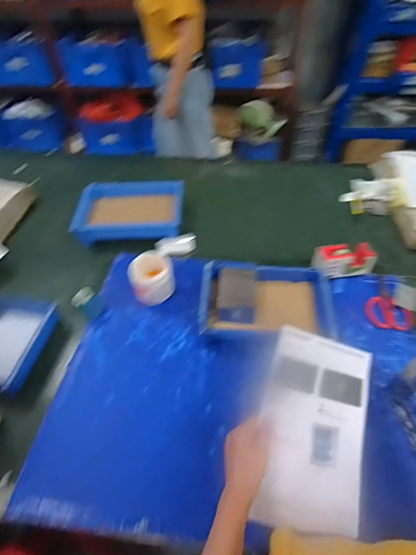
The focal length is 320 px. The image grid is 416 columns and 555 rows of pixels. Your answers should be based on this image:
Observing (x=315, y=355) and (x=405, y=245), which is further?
(x=405, y=245)

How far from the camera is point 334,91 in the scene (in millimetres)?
2079

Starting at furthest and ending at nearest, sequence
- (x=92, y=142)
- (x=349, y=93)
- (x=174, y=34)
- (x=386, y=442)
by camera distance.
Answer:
(x=92, y=142) > (x=349, y=93) > (x=174, y=34) > (x=386, y=442)

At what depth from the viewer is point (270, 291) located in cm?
82.5

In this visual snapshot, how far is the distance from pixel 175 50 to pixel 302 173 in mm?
809

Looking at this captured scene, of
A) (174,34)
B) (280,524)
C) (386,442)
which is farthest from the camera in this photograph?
(174,34)

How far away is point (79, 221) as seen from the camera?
990 millimetres

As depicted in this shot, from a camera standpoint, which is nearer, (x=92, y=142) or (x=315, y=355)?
(x=315, y=355)

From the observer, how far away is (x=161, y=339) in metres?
0.779

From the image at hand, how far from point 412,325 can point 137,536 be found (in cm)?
74.5

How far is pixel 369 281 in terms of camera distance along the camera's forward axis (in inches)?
33.68

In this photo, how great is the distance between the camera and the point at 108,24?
6.064 feet

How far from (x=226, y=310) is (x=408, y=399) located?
432mm

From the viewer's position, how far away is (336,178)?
112.5cm

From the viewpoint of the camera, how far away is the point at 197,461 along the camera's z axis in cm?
61.2

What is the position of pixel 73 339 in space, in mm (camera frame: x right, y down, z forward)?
(-347, 161, 816)

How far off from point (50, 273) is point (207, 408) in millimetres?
591

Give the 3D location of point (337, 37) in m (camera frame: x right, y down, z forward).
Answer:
(0.752, -1.392, 1.833)

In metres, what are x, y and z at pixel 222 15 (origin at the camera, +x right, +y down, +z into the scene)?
(0.092, -1.657, 2.003)

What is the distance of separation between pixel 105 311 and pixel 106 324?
1.64 inches

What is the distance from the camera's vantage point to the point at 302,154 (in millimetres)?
2278

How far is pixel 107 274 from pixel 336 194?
0.839 metres

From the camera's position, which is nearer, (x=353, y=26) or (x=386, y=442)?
(x=386, y=442)
